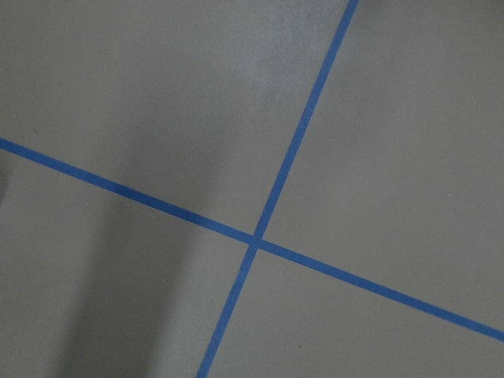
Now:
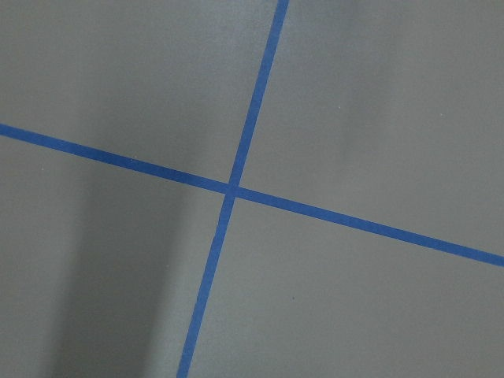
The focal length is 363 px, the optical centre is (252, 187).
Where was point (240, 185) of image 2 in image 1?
[264, 238]
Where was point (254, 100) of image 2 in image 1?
[285, 162]
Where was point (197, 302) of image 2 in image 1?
[211, 341]
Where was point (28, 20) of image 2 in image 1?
[92, 69]
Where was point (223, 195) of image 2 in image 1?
[247, 245]
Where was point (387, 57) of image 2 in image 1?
[407, 137]
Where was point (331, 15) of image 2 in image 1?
[361, 94]
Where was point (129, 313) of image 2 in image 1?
[148, 344]
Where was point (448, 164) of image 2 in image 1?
[452, 238]
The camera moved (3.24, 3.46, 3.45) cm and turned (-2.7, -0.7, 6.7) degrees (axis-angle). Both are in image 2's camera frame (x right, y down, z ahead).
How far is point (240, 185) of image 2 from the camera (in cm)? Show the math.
Match in image 1: (264, 238)
Lens distortion: small
With the camera's turn undone = (264, 238) rotated by (2.7, 0.7, -6.7) degrees = (273, 219)
Disparity in y = 219 − 185 = 34 px
Pixels from centre = 219 − 187 = 32 px
Depth = (focal length × move down − pixels from centre × move ahead) ÷ disparity = (363 × 3.46 − 32 × 3.45) ÷ 34 = (1255.98 − 110.4) ÷ 34 = 1145.58 ÷ 34 = 33.7 cm
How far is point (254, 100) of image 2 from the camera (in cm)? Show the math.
Match in image 1: (285, 162)
Lens distortion: small
With the camera's turn undone = (285, 162) rotated by (2.7, 0.7, -6.7) degrees = (285, 141)
Disparity in y = 141 − 100 = 41 px
Pixels from centre = 141 − 187 = -46 px
Depth = (focal length × move down − pixels from centre × move ahead) ÷ disparity = (363 × 3.46 − (-46) × 3.45) ÷ 41 = (1255.98 − (-158.7)) ÷ 41 = 1414.68 ÷ 41 = 34.5 cm
